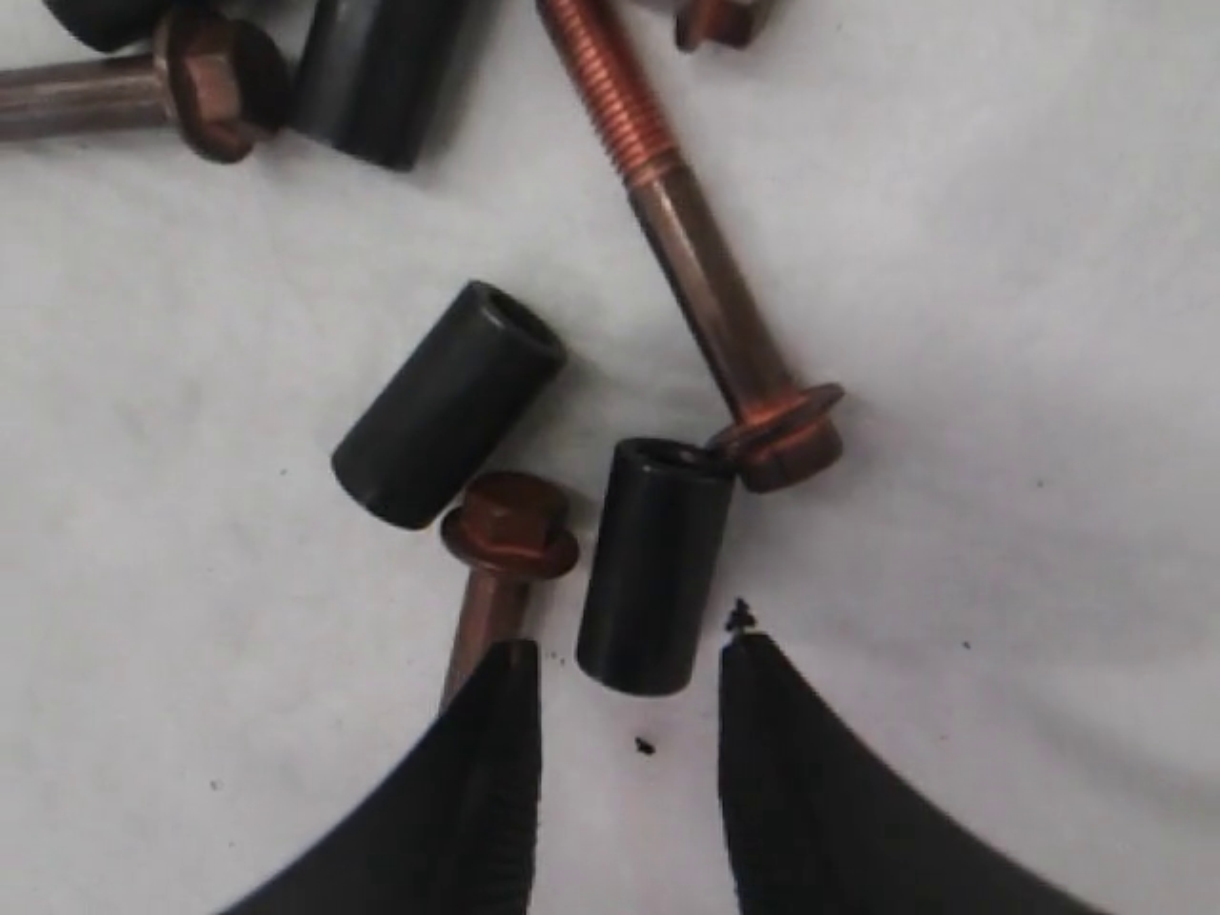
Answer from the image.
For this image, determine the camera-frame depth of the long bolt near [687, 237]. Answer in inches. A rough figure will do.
It's roughly 5 inches from the lens.
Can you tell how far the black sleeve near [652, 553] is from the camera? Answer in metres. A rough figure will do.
It's roughly 0.13 metres from the lens.
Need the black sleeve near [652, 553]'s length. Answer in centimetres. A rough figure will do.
Looks like 4 centimetres.
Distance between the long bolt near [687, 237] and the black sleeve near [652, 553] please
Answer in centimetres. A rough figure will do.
About 4 centimetres.
